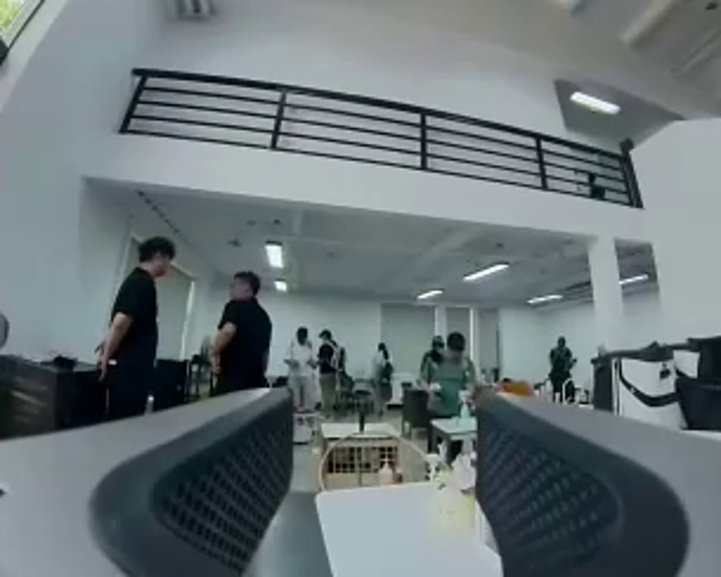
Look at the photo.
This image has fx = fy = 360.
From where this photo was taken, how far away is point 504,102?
404.3 cm.
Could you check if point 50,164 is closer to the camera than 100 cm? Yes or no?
No.
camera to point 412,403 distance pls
622.6 cm.
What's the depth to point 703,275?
301.6 cm.
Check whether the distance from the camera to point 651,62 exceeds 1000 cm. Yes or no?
No.
